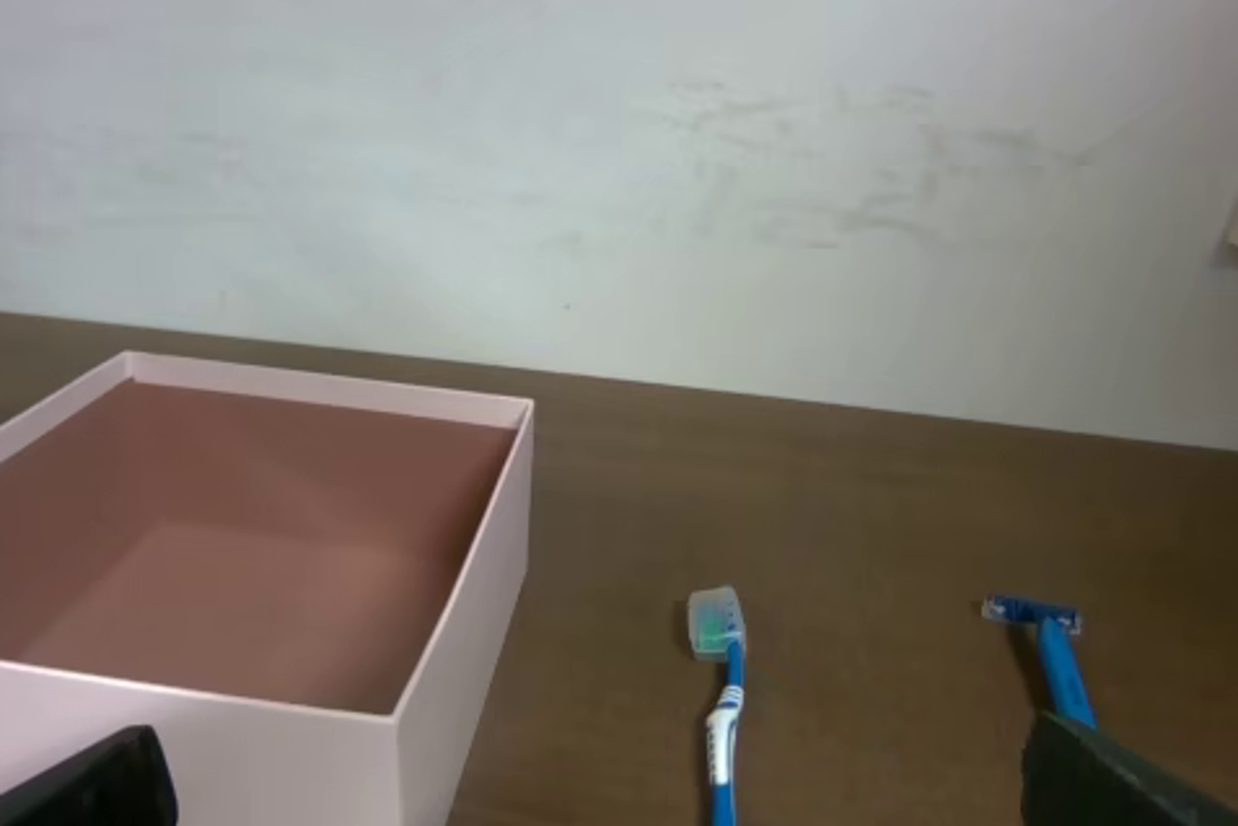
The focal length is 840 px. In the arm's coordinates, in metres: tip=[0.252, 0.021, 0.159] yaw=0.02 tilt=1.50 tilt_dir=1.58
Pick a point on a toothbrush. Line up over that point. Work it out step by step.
Toothbrush: at (716, 609)
Spot straight below the gripper: below the picture
Gap right in the picture ~ 0.074 m
Gap up in the picture ~ 0.230 m
Picture right, in the arm's axes = (cos(yaw), sin(yaw)) = (cos(0.02), sin(0.02)) = (1.000, 0.020)
Picture up, in the arm's axes = (-sin(yaw), cos(yaw)) = (-0.020, 1.000)
Move = gap right * picture right + gap up * picture up = 0.074 * (1.000, 0.020) + 0.230 * (-0.020, 1.000) = (0.069, 0.231) m
New position = tip + move = (0.252, 0.021) + (0.069, 0.231) = (0.321, 0.252) m
Length of the move = sqrt(0.069**2 + 0.231**2) = 0.241 m
Lined up before the move (within 0.02 m)? 0.241 >= 0.02, so no
